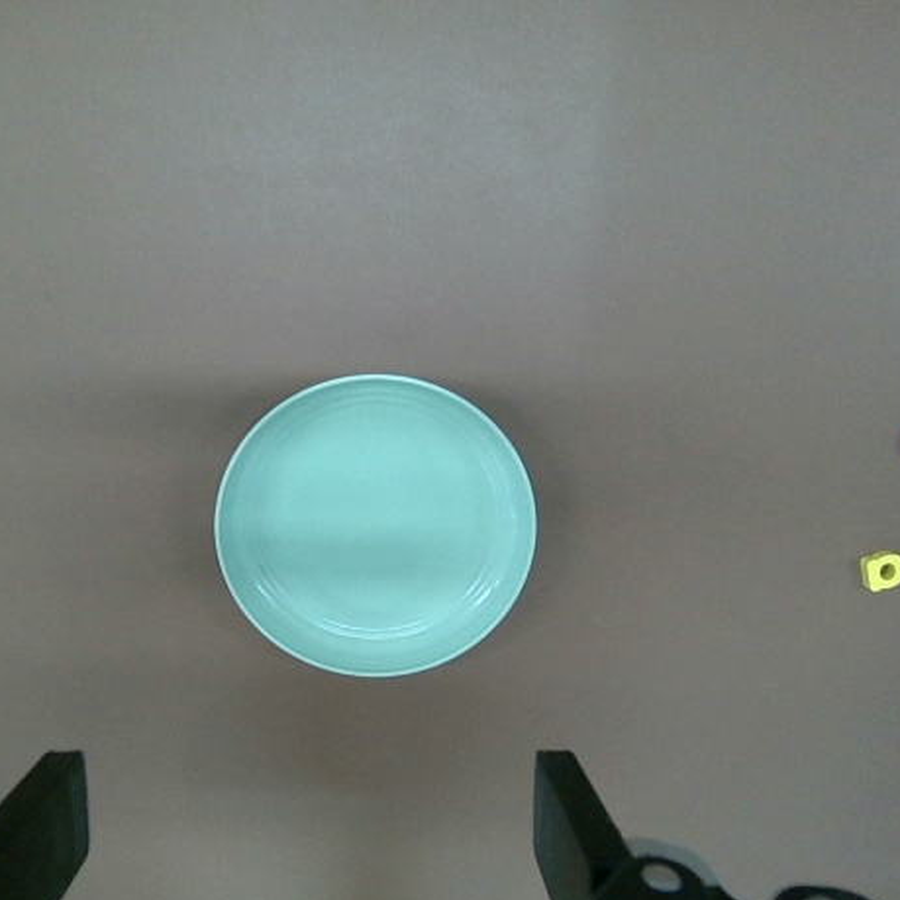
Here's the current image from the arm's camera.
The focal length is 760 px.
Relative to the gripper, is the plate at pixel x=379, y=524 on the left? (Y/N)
N
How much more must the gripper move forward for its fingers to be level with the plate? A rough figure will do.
33 centimetres
